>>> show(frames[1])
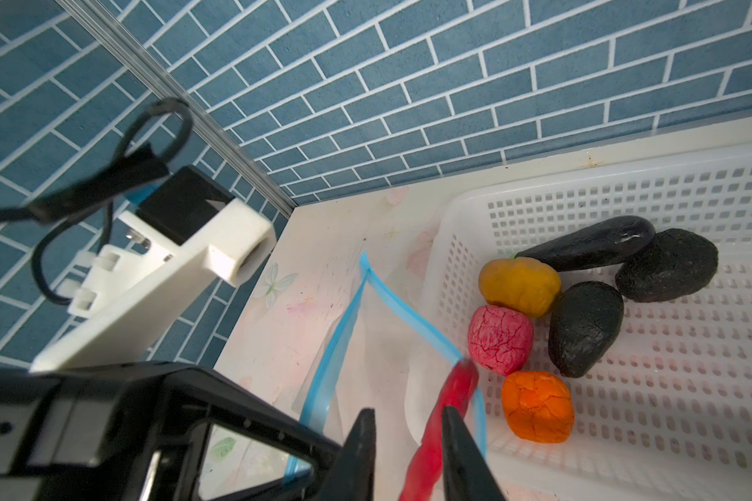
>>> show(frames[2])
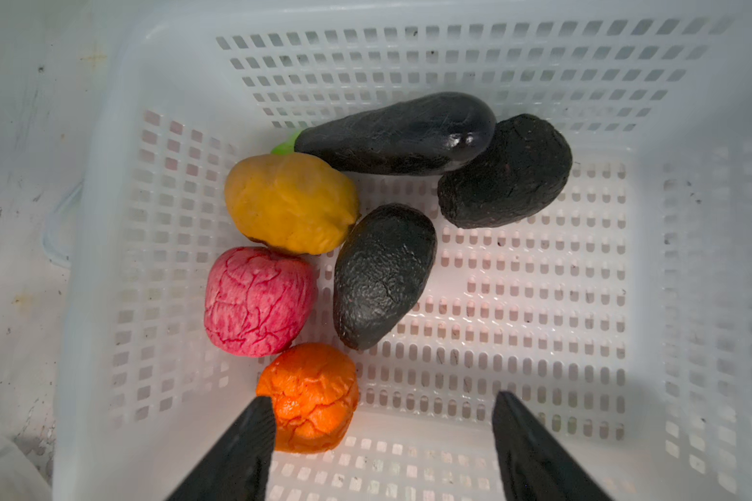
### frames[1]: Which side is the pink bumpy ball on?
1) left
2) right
2)

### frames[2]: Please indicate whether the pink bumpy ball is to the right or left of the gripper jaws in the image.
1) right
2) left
2)

